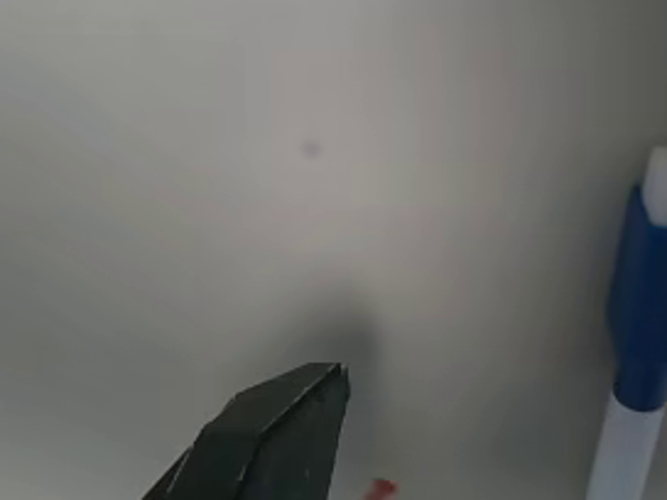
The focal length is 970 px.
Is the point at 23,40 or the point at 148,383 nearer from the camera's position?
the point at 23,40

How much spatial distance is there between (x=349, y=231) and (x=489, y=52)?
0.032 metres

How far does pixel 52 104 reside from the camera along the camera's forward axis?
128 mm

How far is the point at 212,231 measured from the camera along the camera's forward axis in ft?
0.454

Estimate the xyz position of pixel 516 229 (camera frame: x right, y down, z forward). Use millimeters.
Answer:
(26, -3, 135)

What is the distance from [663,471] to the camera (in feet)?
0.537

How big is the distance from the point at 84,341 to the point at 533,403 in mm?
70

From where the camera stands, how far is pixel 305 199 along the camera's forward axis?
0.134 m

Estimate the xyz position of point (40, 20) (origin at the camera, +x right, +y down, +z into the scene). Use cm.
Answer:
(-3.3, -2.6, 12.2)

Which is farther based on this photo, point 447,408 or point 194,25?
point 447,408

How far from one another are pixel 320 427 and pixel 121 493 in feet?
0.221

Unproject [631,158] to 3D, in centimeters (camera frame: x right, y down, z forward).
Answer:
(4.0, -1.3, 12.8)

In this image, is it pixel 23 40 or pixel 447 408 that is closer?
pixel 23 40

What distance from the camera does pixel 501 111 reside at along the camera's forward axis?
0.125 m

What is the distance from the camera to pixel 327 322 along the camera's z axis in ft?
0.482

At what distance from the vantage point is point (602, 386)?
0.153 metres

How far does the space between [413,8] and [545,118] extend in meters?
0.022

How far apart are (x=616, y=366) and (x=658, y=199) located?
0.097 feet

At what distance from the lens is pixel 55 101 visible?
12.8cm

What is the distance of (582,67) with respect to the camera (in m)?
0.121

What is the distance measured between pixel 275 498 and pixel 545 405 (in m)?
0.068
